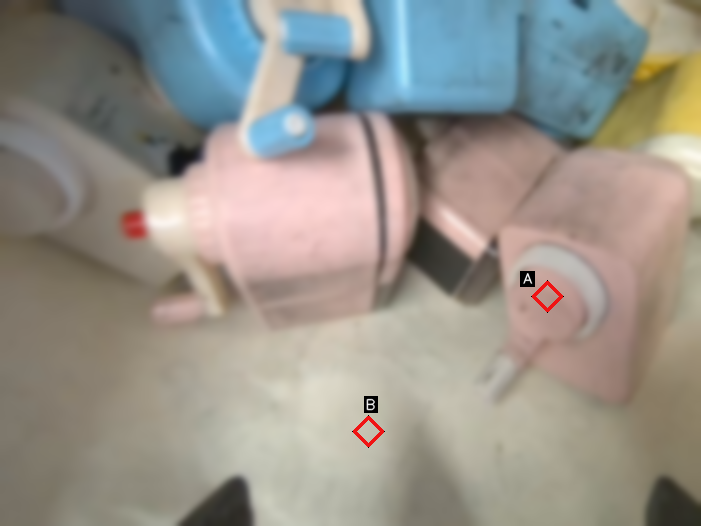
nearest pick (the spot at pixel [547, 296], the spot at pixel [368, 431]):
spot at pixel [547, 296]
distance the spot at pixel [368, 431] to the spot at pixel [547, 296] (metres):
0.09
